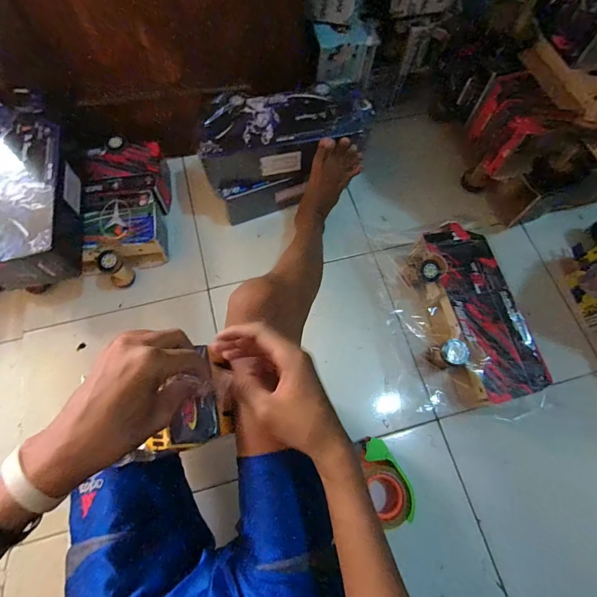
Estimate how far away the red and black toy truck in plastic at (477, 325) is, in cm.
74.1
